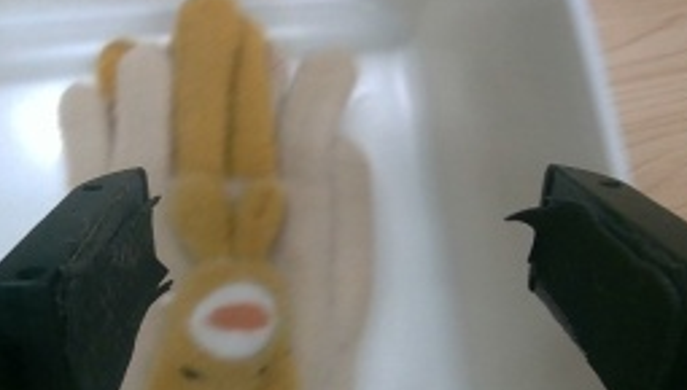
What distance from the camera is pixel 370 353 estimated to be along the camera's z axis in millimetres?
210

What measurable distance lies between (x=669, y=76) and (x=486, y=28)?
81mm

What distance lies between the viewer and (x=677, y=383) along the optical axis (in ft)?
0.245

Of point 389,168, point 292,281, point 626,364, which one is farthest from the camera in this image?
point 389,168

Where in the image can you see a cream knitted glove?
(330,205)

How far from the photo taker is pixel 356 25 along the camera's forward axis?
0.235 metres

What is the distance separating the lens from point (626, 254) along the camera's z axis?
8.1 cm

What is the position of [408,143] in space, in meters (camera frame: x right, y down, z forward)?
(0.025, -0.020, 0.230)

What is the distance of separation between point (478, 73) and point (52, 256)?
20.1 cm

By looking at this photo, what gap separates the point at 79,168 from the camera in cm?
19.8

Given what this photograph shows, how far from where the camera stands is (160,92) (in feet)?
0.658

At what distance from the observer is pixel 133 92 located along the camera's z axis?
199mm

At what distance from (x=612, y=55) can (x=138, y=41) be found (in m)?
0.193

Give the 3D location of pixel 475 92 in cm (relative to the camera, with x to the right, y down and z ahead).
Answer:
(5.2, -4.1, 24.0)

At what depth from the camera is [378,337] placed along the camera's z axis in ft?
0.694

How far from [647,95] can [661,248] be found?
200 mm

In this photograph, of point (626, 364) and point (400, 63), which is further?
point (400, 63)

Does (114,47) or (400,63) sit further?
(400,63)
